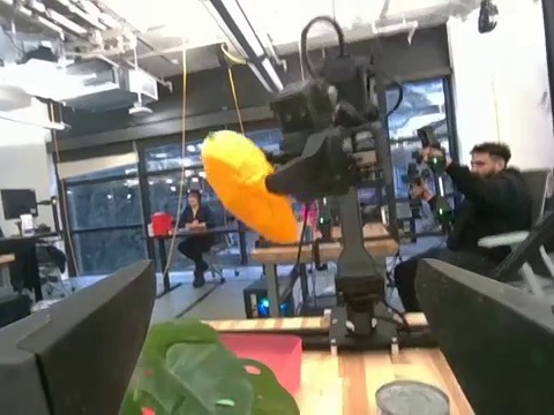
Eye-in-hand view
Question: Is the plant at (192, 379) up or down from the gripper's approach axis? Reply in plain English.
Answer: In the gripper's own frame, the vertical direction toward the plant at (192, 379) is down.

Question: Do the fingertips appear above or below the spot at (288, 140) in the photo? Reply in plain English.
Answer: In the photo, the fingertips are below the spot at (288, 140).

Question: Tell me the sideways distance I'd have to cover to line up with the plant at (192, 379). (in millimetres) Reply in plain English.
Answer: Relative to the jaws, the side-to-side position of the plant at (192, 379) is 46 millimetres to the left.

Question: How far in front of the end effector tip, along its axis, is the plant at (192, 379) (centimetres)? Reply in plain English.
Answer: In the gripper's forward direction, the gap from the tips to the plant at (192, 379) measures 6.5 centimetres.

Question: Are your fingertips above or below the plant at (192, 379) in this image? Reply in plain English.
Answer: The fingertips appear above the plant at (192, 379) in the image.

